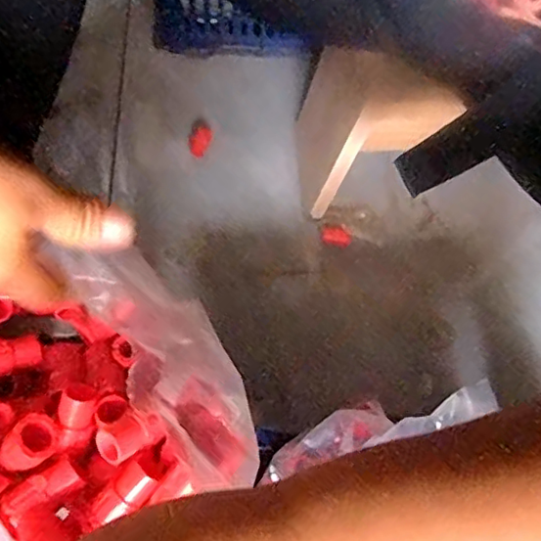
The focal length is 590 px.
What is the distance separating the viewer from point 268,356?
0.673 m

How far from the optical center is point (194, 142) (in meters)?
0.775

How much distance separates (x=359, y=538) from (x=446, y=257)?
0.625 metres

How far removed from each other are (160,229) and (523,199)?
46.4 cm

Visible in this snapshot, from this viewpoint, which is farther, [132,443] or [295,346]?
[295,346]

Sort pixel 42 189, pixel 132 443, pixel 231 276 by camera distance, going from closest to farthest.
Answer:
pixel 42 189, pixel 132 443, pixel 231 276

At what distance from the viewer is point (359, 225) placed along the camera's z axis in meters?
0.735

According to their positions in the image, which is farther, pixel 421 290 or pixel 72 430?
pixel 421 290

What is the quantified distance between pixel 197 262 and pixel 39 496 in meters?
0.470

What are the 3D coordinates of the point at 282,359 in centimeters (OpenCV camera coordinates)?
(1.3, 10.1, 67.2)

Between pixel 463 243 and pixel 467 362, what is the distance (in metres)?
0.154

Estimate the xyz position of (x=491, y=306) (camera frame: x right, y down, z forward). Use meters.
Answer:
(0.261, 0.043, 0.699)

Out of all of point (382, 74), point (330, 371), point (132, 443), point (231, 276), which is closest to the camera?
point (132, 443)

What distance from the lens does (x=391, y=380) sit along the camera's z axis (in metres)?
0.661

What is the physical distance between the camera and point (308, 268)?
2.391 feet

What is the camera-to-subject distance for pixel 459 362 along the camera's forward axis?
0.667 metres

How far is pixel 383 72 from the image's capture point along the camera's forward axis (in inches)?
19.36

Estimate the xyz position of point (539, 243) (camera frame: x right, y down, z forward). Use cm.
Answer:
(32.8, -3.3, 72.1)

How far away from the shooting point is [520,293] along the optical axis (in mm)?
704

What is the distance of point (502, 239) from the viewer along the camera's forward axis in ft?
2.392

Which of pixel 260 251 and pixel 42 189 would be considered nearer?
pixel 42 189

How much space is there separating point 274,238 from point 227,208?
0.266ft

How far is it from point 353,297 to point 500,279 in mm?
179
